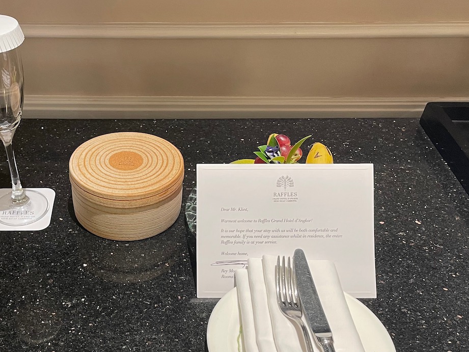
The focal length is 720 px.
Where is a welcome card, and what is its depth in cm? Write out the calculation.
Location: (285, 220)
Endpoints: (196, 220), (372, 219)
Size in pixels = sqrt((372 - 196)^2 + (220 - 219)^2) = 176 px
True size: about 17.5 cm
Distance = focal length * true size / size in pixels = 720 * 17.5 / 176 = 71.6 cm
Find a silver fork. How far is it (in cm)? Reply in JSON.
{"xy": [296, 315], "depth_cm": 65.3}
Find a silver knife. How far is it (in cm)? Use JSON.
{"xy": [328, 345], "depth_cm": 62.6}
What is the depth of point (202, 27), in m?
0.99
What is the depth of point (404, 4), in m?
0.97
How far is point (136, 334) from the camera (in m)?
0.71
